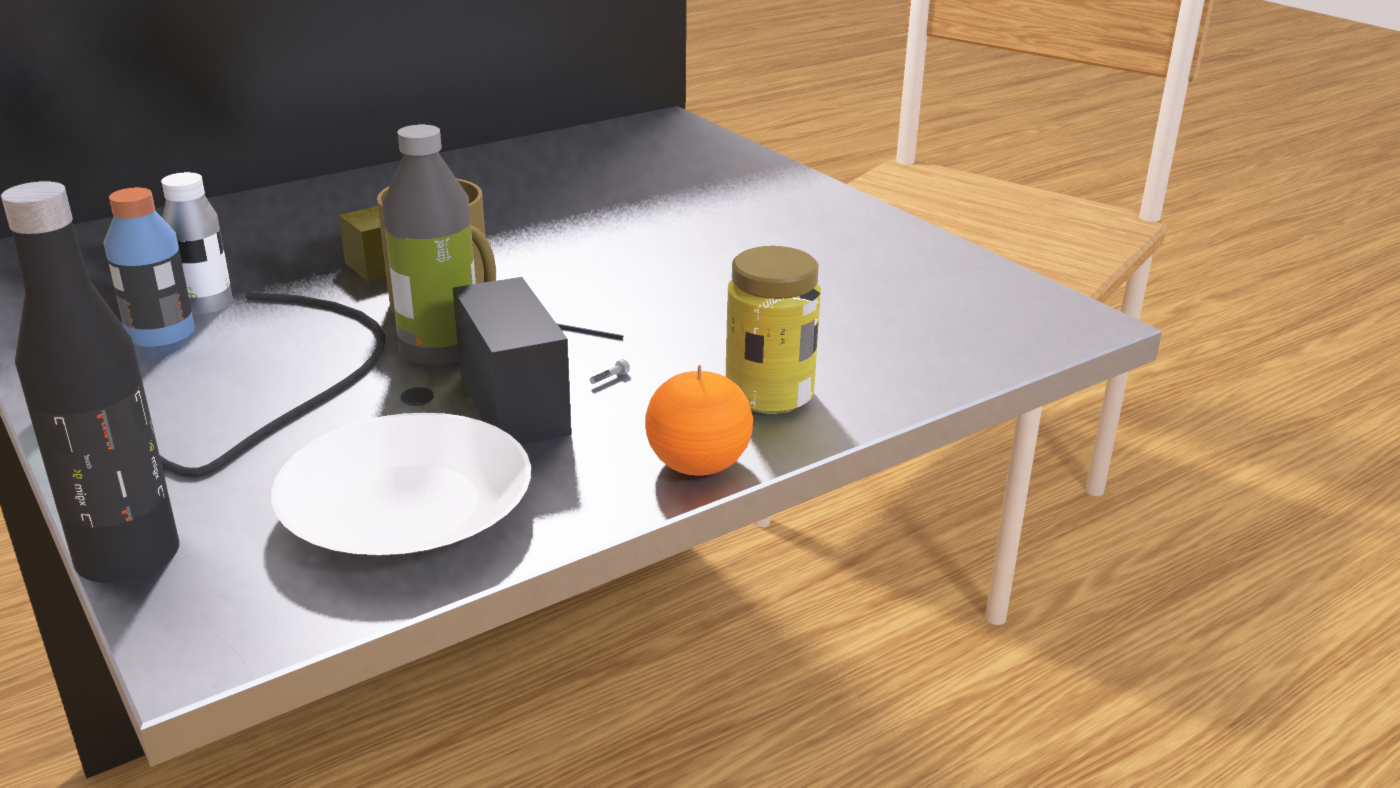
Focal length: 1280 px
Tell me how far into the scene the jar located at (773, 327) sits, measured from the camera. Answer in metres. A rough figure will do. Just the number.

0.89

Give me the range from the camera to the bottle located at (147, 271). Answer in metres. A rough figure will do. Just the number.

0.98

Please tell me the depth of pixel (968, 562) as seen from the camera. Answer in metres. A rough figure will do. Just the number.

1.86

Tell me the distance from the camera to pixel (442, 444). Answer in metres. A rough figure will do. Just the number.

0.87

